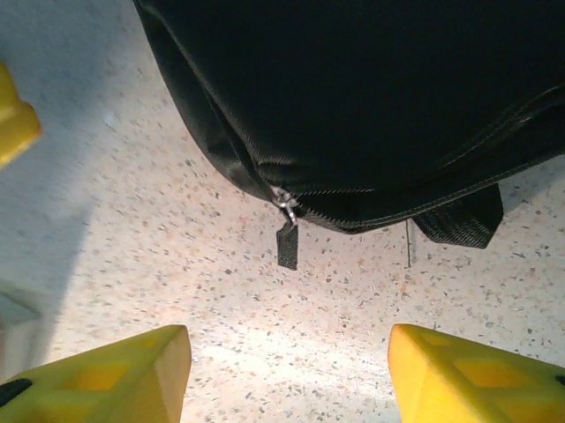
depth to the backpack at pixel column 371, row 97	139 millimeters
Euclidean distance point column 240, row 311 to point column 272, row 297	23 millimeters
distance from camera to point column 74, row 221	251 millimeters
nearest to cam (point column 305, row 211|point column 272, row 297)	point column 305, row 211
depth excess of point column 184, row 315 over point column 306, row 156	91 millimeters
3D distance between point column 74, row 221 and the backpack at pixel column 371, row 97	225 millimeters
camera-to-point column 240, row 311 distance	213 millimeters
point column 270, row 346 distance from lens	208 millimeters
